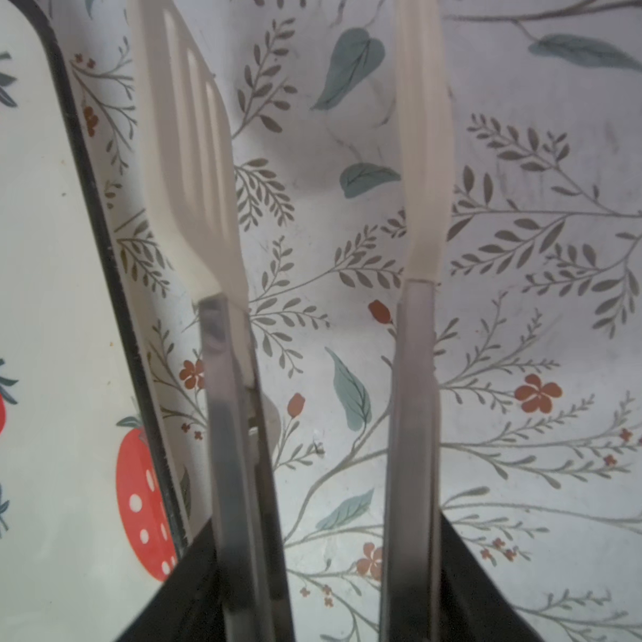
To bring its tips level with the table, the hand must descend five centimetres.
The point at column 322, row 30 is zero centimetres above the table.
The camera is fourteen centimetres above the table.
